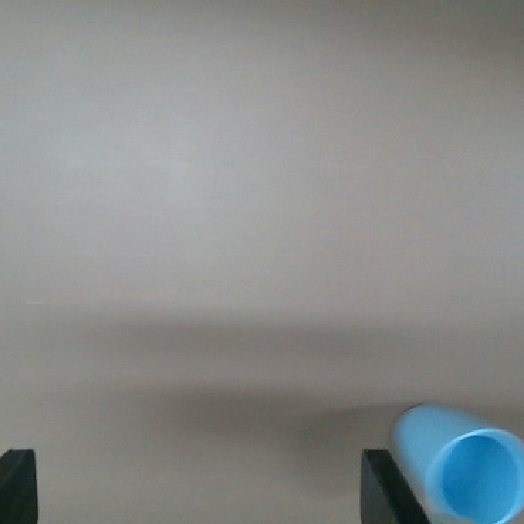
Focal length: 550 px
How far left or right should I steer the arm to line up with the blue cup at (472, 467)?
8.4 inches right.

How far away along the pointing direction is the blue cup at (472, 467) from the gripper fingertips?
Approximately 11.5 inches.

